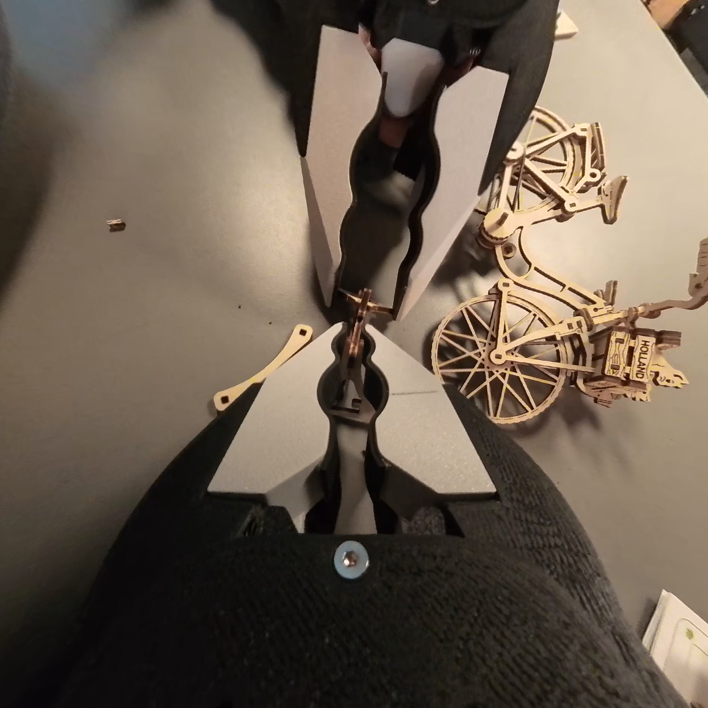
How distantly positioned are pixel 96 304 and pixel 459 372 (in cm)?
18.0

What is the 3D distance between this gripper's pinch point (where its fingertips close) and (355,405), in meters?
0.039

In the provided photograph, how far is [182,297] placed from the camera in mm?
147

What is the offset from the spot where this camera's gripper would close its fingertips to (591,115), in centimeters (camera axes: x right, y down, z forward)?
(19.1, -17.7, 8.5)

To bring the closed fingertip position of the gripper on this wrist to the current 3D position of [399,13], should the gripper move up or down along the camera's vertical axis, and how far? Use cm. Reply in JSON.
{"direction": "up", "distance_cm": 10.6}

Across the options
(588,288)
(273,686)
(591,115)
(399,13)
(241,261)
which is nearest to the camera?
(273,686)

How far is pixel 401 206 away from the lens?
7.24 inches

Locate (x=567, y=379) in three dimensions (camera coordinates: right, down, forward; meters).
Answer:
(0.120, 0.014, 0.167)

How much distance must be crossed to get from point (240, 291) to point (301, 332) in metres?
0.037

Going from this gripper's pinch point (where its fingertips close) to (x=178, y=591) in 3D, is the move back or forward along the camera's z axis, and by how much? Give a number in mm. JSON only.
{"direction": "back", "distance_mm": 107}

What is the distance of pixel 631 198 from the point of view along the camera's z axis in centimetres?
21.7

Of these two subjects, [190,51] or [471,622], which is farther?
[190,51]

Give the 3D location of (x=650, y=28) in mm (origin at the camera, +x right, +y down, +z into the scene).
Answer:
(292, -320, 293)

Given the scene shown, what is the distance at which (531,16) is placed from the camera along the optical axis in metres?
0.104

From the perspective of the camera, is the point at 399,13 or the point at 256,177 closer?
the point at 399,13

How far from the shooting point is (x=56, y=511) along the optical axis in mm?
115

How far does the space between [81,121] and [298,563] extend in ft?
0.808

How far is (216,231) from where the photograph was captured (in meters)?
0.159

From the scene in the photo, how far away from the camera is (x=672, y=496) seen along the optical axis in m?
0.156

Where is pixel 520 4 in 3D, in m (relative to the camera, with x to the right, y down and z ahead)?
(0.056, -0.118, 0.101)

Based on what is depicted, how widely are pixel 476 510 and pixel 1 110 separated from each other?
0.278m

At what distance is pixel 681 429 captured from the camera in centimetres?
16.9

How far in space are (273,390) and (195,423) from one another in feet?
0.206

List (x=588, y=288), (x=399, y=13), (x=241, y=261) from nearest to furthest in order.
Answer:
(x=399, y=13)
(x=241, y=261)
(x=588, y=288)

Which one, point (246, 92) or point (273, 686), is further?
point (246, 92)

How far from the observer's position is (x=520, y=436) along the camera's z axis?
153 millimetres

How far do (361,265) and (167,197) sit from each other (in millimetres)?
111
